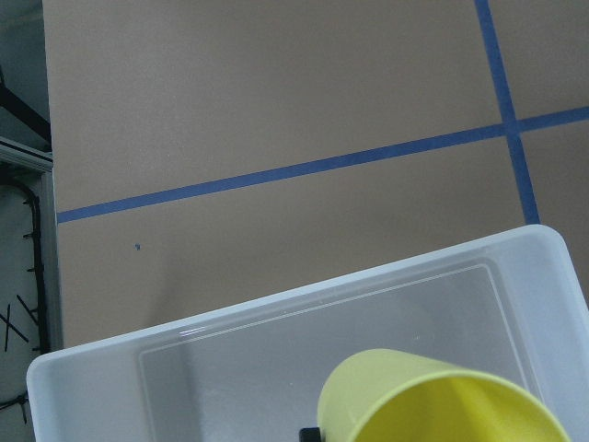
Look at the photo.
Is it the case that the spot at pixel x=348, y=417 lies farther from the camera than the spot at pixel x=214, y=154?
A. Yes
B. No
B.
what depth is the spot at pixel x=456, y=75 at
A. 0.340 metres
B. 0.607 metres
A.
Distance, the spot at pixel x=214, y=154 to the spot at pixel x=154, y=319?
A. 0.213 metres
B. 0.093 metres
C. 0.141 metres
C.
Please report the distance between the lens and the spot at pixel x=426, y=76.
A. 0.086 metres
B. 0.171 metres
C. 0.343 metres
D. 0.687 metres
C.
